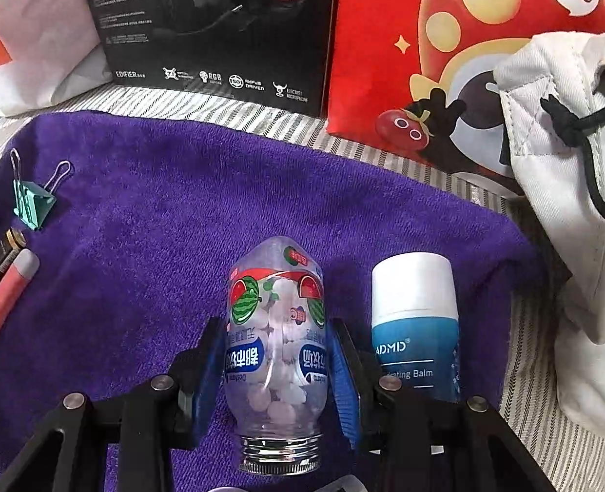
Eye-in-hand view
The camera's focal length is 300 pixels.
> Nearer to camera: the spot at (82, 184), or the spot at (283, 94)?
the spot at (82, 184)
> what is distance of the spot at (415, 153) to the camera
~171 millimetres
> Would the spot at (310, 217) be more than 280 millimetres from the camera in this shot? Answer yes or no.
no
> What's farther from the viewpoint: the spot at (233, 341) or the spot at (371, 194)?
the spot at (371, 194)
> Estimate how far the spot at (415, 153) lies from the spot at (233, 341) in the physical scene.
~149 millimetres
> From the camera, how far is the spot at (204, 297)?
~130 millimetres
